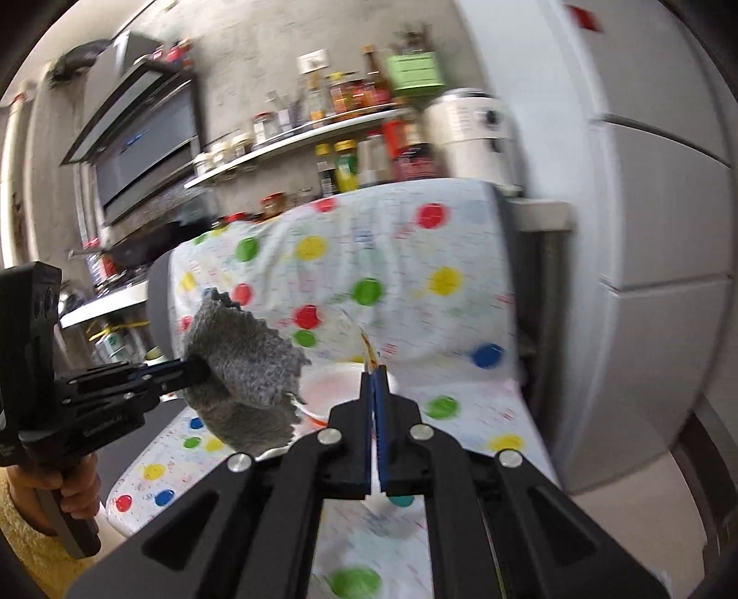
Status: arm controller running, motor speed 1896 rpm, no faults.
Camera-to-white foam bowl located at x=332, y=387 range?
0.456 m

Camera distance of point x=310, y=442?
0.074 m

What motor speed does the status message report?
The motor speed is 1896 rpm.

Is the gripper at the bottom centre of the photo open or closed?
Closed, or nearly so

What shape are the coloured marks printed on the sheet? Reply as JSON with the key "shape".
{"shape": "round"}

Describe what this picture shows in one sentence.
A black gripper points at a white bowl on a seat covered with a colourful spotted sheet in a kitchen, while another hand-held gripper on the left holds a fuzzy grey cloth.

